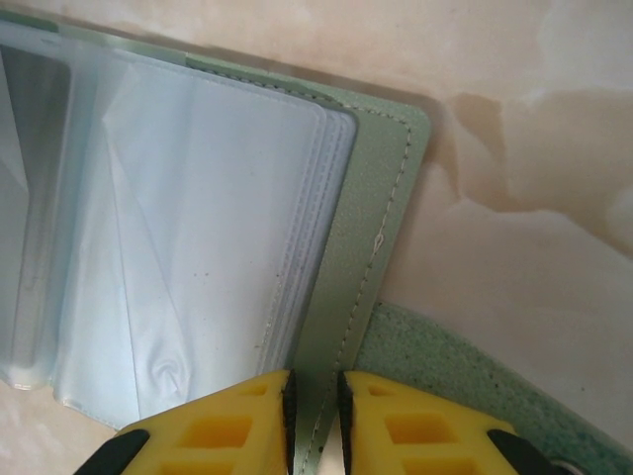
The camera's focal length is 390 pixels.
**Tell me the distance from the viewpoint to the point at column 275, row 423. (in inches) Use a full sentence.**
The point at column 275, row 423 has a depth from the camera of 2.7 in.

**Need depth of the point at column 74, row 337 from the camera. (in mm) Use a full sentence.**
The point at column 74, row 337 has a depth from the camera of 109 mm.

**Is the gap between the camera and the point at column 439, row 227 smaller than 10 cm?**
Yes.

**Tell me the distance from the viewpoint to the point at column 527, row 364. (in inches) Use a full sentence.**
The point at column 527, row 364 is at a depth of 3.2 in.

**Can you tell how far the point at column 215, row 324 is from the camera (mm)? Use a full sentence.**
Along the camera's viewing axis, the point at column 215, row 324 is 93 mm out.

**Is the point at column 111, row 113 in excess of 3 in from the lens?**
Yes.

